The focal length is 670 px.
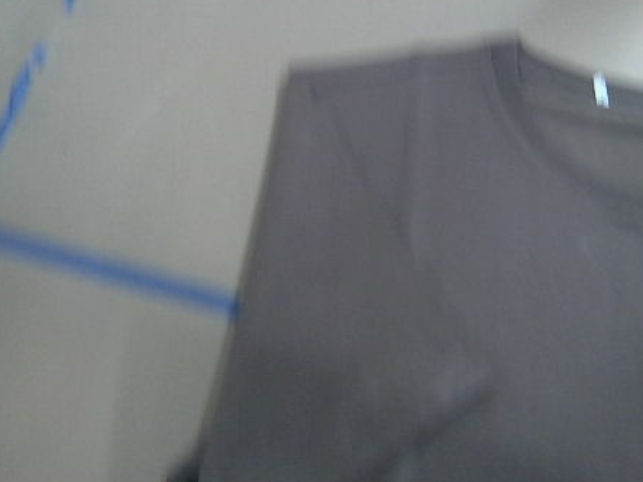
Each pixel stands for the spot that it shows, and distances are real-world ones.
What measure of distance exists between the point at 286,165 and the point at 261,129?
0.028 meters

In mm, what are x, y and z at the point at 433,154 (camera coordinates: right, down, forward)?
(68, -53, 409)

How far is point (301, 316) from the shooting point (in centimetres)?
35.3

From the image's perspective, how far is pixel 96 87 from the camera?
1.264ft

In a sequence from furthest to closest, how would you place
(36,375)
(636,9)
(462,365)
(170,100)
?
(636,9) → (170,100) → (462,365) → (36,375)

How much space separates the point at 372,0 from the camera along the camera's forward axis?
17.66 inches

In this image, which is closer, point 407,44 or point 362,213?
point 362,213

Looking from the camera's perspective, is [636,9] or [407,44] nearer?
[407,44]

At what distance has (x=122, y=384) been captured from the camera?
0.329 metres

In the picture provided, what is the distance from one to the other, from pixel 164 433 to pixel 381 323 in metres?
0.122

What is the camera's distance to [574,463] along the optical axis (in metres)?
0.350

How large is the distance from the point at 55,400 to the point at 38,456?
25mm

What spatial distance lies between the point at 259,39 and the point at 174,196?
0.121 meters

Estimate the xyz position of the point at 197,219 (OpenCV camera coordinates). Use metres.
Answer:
(-0.068, -0.012, 0.367)

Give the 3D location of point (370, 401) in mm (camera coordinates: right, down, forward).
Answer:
(24, 80, 341)

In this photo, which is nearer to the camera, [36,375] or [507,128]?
[36,375]

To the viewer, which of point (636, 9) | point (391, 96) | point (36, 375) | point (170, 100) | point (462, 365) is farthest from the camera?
point (636, 9)

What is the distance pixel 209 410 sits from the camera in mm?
331

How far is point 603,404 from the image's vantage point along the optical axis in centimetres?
36.6

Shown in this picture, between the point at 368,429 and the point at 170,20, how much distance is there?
0.881ft

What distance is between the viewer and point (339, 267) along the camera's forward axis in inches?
14.47

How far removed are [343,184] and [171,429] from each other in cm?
16.1

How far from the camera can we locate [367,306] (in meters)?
0.362
